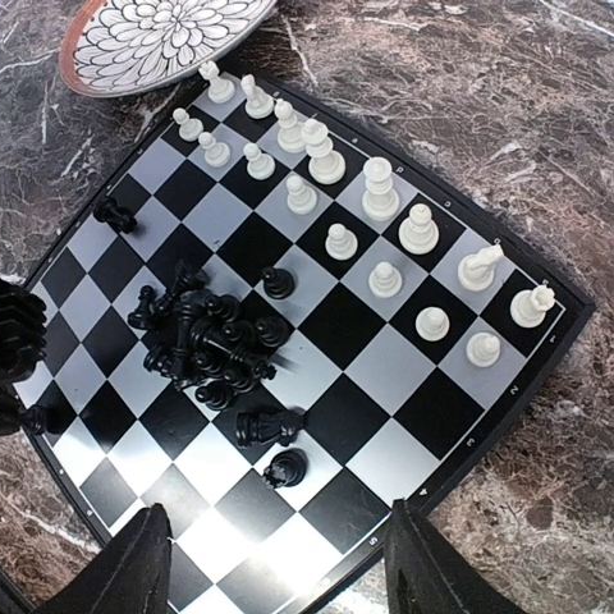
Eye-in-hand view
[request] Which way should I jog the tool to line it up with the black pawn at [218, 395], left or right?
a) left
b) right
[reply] a) left
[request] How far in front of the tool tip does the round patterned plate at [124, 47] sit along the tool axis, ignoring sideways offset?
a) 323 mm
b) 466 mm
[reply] a) 323 mm
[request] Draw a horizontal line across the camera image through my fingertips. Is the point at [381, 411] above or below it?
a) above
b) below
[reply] a) above
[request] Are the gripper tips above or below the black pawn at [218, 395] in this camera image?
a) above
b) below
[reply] b) below
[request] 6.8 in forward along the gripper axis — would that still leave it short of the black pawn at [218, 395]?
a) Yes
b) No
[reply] b) No
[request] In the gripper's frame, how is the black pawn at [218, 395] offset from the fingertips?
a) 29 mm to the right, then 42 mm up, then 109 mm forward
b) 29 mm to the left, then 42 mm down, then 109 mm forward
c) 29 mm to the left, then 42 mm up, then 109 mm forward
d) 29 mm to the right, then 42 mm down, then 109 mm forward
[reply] b) 29 mm to the left, then 42 mm down, then 109 mm forward
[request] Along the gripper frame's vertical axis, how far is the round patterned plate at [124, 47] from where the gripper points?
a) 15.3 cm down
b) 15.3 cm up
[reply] b) 15.3 cm up
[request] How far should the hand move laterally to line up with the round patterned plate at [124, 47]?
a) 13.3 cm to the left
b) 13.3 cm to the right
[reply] a) 13.3 cm to the left
